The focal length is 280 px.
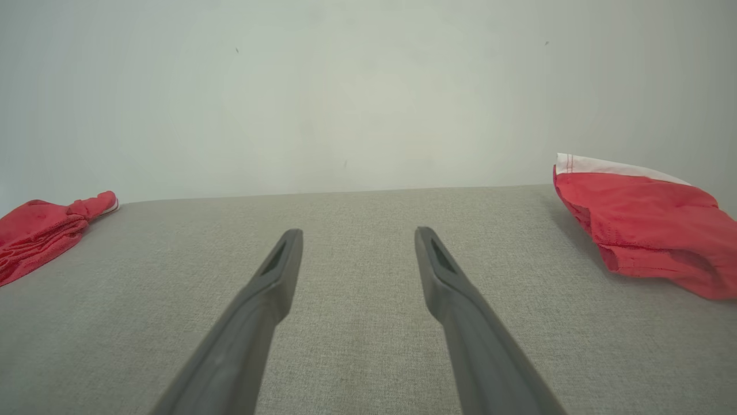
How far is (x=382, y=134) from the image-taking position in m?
0.561

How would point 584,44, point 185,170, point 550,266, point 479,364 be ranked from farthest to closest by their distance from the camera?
1. point 185,170
2. point 584,44
3. point 550,266
4. point 479,364

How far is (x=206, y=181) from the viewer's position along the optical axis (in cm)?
68.0

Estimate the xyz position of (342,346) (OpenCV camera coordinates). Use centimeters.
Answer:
(-1.6, 10.0, 20.3)

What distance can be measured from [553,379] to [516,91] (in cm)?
46.8

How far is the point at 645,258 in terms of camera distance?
0.214 m

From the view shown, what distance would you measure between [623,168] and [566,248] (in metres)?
0.122

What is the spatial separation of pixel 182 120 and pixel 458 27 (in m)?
0.589

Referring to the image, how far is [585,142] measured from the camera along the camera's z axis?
0.507 m

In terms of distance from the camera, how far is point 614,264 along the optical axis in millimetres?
223

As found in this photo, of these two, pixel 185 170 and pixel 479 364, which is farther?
pixel 185 170

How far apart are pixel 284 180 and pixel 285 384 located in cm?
50.9

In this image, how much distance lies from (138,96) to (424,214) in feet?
2.220

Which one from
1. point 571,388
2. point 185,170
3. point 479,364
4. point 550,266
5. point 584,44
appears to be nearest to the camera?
point 479,364

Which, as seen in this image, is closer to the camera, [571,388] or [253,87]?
[571,388]

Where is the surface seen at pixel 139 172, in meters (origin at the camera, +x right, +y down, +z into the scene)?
(-0.569, -0.087, 0.699)

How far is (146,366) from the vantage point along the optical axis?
0.206 meters

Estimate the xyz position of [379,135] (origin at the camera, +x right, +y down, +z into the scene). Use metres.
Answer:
(0.027, -0.141, 0.564)

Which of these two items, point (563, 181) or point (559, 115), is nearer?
point (563, 181)

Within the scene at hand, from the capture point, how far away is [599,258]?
0.252m

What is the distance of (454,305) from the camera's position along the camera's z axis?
0.246 ft

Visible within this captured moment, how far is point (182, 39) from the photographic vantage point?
53.9 centimetres

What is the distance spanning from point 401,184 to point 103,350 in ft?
1.666
